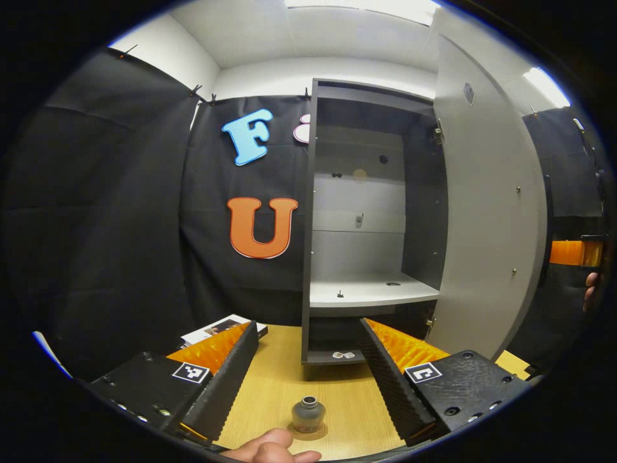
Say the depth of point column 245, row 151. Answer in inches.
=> 34.1 in
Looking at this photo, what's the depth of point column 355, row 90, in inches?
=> 16.0 in
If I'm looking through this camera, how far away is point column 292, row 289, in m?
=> 0.840 m
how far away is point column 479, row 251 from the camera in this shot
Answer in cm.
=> 30.8 cm
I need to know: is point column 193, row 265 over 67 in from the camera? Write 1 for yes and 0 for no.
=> 0
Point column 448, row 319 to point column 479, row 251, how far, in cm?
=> 20.2 cm
